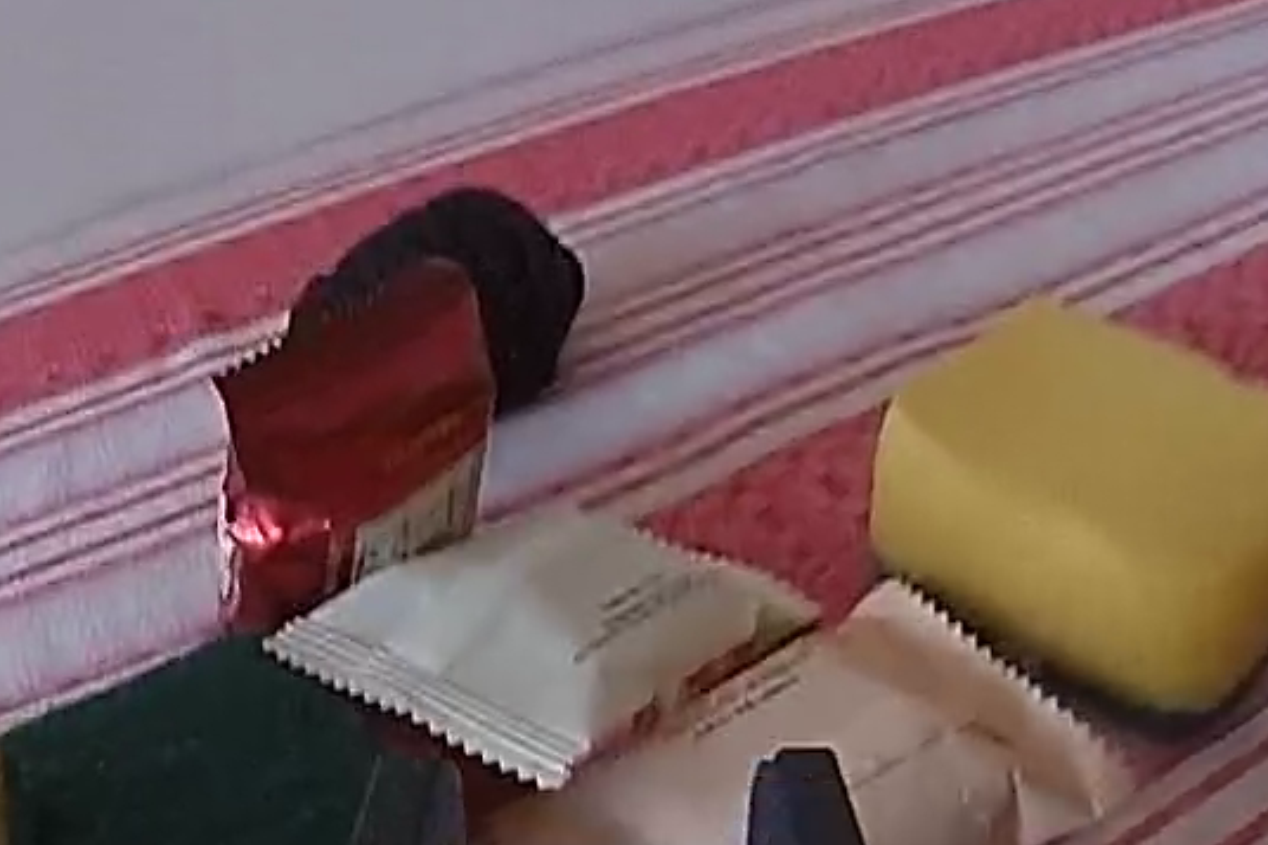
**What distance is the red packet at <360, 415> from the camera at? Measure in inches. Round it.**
8

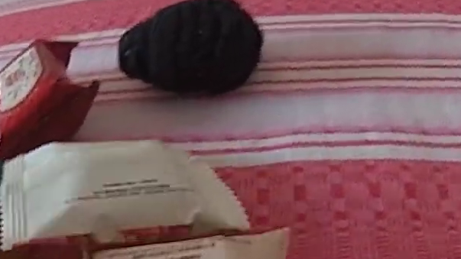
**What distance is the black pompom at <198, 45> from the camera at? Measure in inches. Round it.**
8

